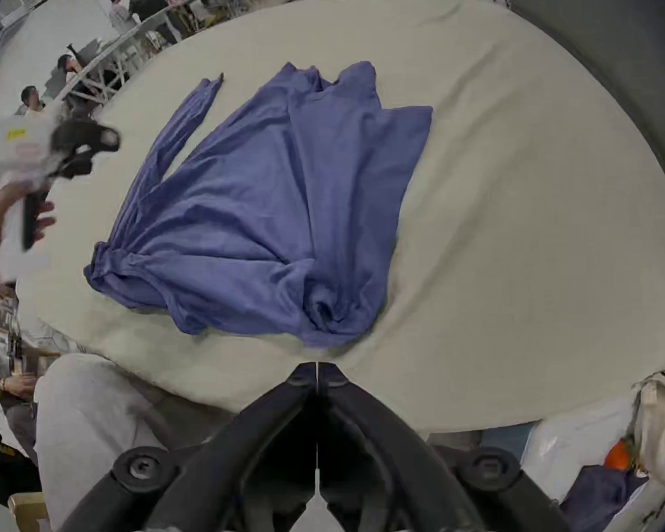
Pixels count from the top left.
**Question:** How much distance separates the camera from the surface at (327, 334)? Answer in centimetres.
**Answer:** 20.3 centimetres

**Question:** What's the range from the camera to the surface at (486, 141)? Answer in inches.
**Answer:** 9.9 inches

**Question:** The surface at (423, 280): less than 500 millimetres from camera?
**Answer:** yes

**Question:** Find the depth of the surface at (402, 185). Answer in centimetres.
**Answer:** 24.3 centimetres

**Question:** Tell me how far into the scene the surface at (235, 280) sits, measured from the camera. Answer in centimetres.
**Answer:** 23.2 centimetres

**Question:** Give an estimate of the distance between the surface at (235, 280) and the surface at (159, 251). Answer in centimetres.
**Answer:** 13.7 centimetres

